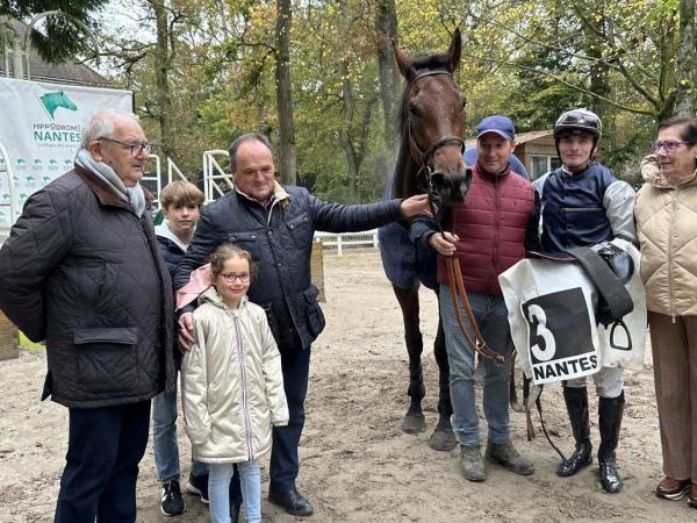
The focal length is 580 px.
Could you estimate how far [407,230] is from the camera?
3666 mm

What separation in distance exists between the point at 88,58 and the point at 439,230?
16.4 metres

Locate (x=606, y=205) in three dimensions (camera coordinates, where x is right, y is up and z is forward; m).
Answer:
(1.32, 0.29, 2.92)

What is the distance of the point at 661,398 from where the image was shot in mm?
3036

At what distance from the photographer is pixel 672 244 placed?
2772mm

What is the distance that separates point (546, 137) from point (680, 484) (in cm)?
1773

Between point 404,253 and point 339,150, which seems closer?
point 404,253

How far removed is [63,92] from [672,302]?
328 inches

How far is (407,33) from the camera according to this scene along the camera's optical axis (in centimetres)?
1896

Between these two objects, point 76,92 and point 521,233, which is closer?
point 521,233

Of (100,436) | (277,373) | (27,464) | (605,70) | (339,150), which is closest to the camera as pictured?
(100,436)

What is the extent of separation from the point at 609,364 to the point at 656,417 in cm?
169

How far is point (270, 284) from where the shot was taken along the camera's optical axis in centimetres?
267

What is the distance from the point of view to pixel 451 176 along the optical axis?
9.02ft

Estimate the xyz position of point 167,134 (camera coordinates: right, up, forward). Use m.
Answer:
(-5.73, 4.04, 18.69)

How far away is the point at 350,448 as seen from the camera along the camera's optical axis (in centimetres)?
385

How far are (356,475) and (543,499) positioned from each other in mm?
1059

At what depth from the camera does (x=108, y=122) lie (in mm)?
2123

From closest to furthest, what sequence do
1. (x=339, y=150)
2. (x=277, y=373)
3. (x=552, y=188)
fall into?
(x=277, y=373)
(x=552, y=188)
(x=339, y=150)

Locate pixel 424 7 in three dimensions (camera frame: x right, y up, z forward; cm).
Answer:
(207, 688, 1565)

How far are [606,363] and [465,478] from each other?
3.49 feet

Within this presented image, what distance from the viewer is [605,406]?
122 inches
